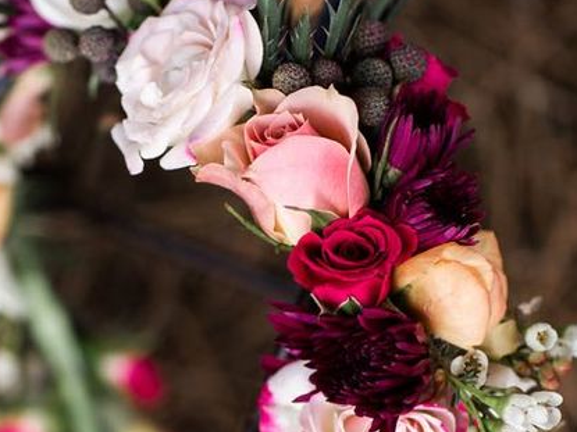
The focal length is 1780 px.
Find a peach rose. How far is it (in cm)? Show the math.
Position in the image: (291, 159)
Opposite edges: (195, 177), (366, 147)
Size in the image = √((366 − 195)² + (177 − 147)²) = 174 px
Actual size ≈ 3.6 cm
Depth = focal length × actual size ÷ size in the image = 1780 × 3.6 ÷ 174 = 36.8 cm
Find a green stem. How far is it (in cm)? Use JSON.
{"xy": [84, 422], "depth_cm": 54.6}
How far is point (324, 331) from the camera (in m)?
0.37
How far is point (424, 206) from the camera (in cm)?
36.9
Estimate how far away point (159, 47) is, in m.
0.38
